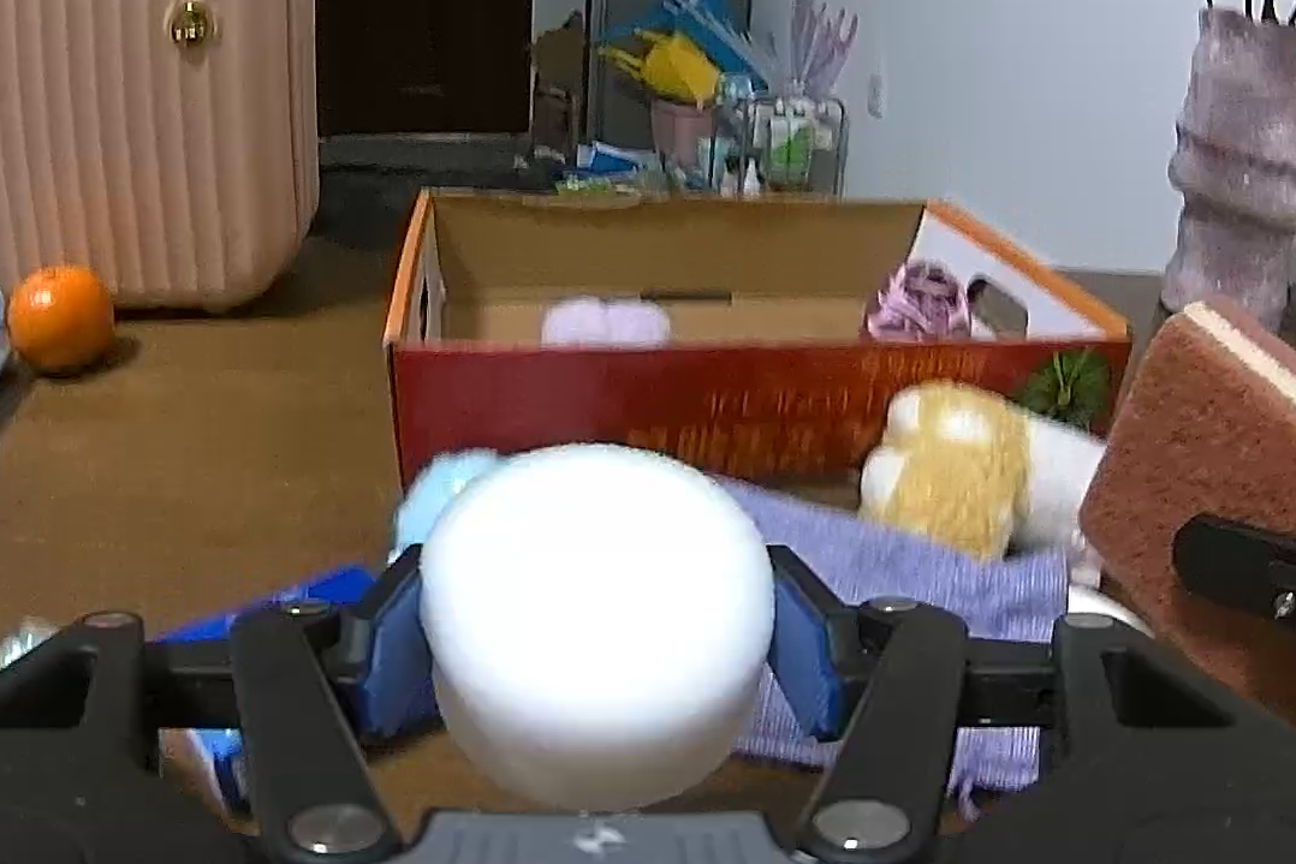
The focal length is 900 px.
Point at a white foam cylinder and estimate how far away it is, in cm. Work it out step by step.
Location: (596, 593)
Edges: (424, 628), (772, 628)
Size in pixels = 772 - 424 = 348 px
True size: about 5.0 cm
Distance = focal length * true size / size in pixels = 900 * 5.0 / 348 = 12.9 cm
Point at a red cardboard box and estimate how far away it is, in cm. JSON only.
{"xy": [771, 381], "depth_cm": 34.7}
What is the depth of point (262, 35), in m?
0.460
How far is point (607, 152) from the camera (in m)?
3.001
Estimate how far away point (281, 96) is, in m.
0.492
